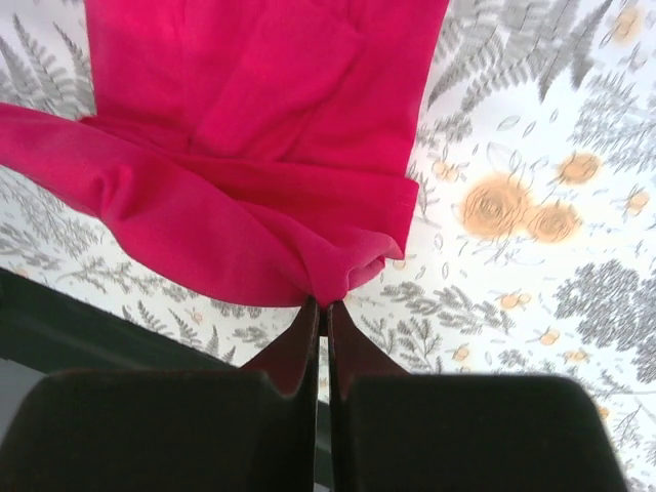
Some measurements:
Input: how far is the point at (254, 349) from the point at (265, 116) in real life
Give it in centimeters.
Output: 21.2
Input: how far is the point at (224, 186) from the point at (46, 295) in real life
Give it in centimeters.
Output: 25.0
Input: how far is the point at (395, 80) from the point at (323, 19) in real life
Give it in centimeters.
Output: 5.4
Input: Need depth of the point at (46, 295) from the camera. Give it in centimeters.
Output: 38.2
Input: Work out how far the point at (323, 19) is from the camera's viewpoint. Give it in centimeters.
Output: 23.0
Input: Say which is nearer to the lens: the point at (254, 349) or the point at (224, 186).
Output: point at (224, 186)
